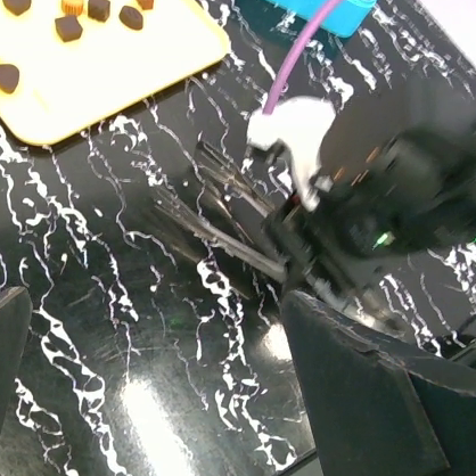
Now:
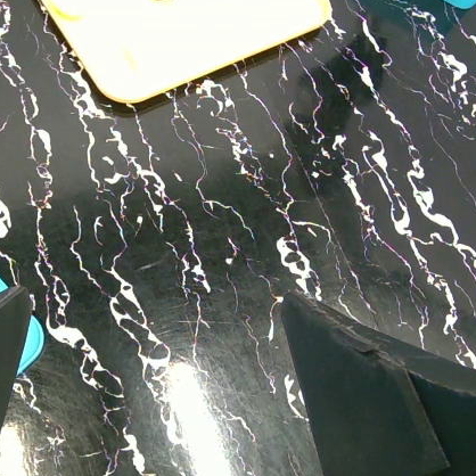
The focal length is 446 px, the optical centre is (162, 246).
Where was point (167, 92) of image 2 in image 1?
[82, 131]
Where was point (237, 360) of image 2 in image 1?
[169, 383]
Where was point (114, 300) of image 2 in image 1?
[45, 339]
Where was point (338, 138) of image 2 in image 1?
[246, 162]
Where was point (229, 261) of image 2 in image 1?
[154, 288]
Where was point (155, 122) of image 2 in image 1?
[72, 161]
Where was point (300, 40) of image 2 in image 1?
[203, 73]
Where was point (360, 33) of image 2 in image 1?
[257, 64]
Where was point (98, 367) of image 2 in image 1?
[34, 407]
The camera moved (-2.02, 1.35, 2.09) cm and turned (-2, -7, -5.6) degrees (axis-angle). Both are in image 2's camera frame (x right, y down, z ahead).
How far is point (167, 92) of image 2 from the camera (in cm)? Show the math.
Match in image 1: (82, 131)
Lens distortion: small
Without the rotation = (82, 131) rotated by (2, 7, 5.6) degrees = (149, 111)
Parallax in y = 111 - 92 = 19 px
Pixels from centre = 111 - 246 = -135 px
Depth = (focal length * move down - pixels from centre * move ahead) / parallax = (446 * 1.35 - (-135) * 2.09) / 19 = (602.1 - (-282.15)) / 19 = 884.25 / 19 = 46.5 cm
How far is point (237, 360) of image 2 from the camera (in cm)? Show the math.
Match in image 1: (169, 383)
Lens distortion: small
Without the rotation = (169, 383) rotated by (2, 7, 5.6) degrees = (211, 370)
Parallax in x = 211 - 237 = -26 px
Pixels from centre = 211 - 162 = 49 px
Depth = (focal length * move right - pixels from centre * move ahead) / parallax = (446 * (-2.02) - 49 * 2.09) / (-26) = (-900.92 - 102.41) / (-26) = -1003.33 / (-26) = 38.6 cm
